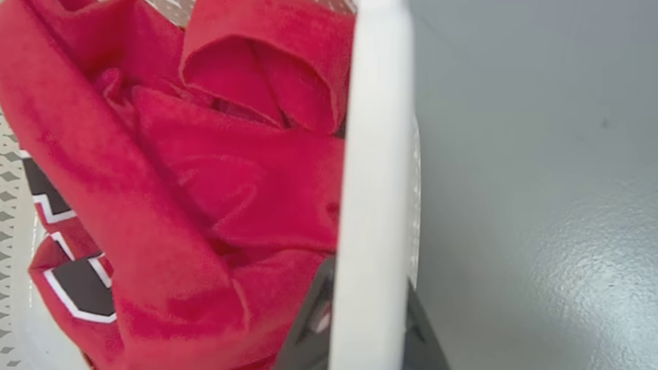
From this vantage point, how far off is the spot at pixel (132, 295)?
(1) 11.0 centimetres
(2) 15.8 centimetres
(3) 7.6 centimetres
2
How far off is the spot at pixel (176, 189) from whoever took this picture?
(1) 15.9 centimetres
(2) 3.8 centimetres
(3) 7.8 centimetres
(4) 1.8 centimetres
1
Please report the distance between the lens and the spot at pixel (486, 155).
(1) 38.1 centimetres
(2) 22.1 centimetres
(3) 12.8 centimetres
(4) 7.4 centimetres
2
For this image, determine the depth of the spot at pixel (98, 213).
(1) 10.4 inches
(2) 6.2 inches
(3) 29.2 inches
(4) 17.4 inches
2
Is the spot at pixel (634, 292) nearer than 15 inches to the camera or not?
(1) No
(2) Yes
2
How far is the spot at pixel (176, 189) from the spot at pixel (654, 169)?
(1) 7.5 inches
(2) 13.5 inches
1
